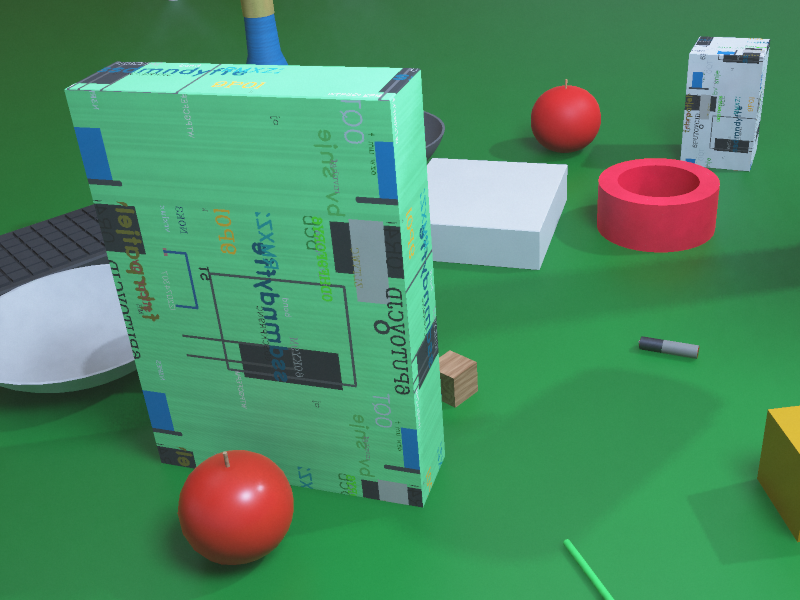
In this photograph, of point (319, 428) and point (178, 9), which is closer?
point (319, 428)

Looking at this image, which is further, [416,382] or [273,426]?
[273,426]

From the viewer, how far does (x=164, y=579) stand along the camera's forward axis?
1.851 feet

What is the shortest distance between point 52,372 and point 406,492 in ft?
1.11

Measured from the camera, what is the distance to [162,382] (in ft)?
2.02

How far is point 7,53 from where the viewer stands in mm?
1699

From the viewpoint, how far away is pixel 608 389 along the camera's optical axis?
27.37 inches

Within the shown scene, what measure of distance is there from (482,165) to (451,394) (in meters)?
0.36

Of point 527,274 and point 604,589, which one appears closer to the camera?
point 604,589

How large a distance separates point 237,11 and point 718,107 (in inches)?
45.03

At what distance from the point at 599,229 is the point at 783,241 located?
168 millimetres

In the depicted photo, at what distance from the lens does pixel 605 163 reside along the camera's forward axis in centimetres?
106.2

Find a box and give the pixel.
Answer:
(724, 102)

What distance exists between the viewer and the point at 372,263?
517 millimetres

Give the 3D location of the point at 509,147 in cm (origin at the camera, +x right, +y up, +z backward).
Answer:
(13.1, 18.3, -112.5)

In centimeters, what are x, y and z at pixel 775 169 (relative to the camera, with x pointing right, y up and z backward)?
(40.6, 14.1, -101.3)

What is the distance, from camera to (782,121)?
3.716ft

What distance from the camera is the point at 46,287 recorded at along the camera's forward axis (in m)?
0.84
